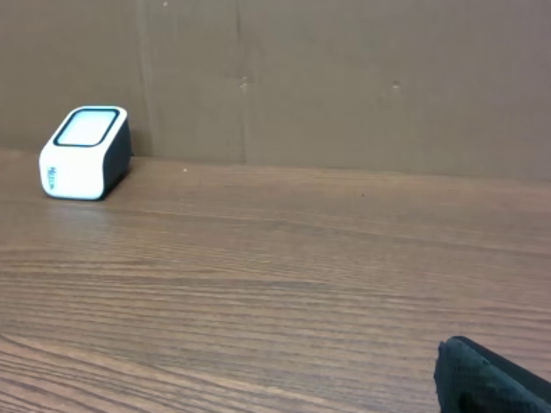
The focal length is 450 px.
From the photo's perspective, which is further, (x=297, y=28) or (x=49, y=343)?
(x=297, y=28)

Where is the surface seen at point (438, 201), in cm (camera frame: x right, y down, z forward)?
(18.6, -0.6, 54.7)

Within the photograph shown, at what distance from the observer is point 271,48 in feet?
1.88

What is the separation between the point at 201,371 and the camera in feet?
1.05

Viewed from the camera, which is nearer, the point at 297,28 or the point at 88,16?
the point at 297,28

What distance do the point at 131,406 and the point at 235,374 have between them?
0.239ft

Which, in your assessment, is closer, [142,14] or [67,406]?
[67,406]

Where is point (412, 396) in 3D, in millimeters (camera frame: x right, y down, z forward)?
(87, 123, 309)

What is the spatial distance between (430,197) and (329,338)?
0.27 metres

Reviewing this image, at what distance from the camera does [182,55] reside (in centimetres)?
59.9

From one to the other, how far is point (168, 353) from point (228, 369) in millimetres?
48

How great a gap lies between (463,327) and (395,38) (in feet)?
1.11

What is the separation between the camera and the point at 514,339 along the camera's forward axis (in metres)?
0.36

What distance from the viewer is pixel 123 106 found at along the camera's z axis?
2.143 ft

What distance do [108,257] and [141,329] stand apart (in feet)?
0.38

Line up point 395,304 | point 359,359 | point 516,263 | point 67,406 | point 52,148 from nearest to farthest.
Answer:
point 67,406, point 359,359, point 395,304, point 516,263, point 52,148

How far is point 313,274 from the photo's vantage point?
42.3 centimetres

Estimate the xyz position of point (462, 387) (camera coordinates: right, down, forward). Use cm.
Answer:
(3.6, 3.5, 9.3)

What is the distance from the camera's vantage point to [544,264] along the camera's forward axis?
43.9 cm

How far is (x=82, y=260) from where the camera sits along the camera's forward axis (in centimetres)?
43.6

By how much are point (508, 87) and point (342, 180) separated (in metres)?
0.21

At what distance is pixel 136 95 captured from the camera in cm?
64.0

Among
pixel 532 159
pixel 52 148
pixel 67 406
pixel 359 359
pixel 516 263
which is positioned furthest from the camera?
pixel 532 159
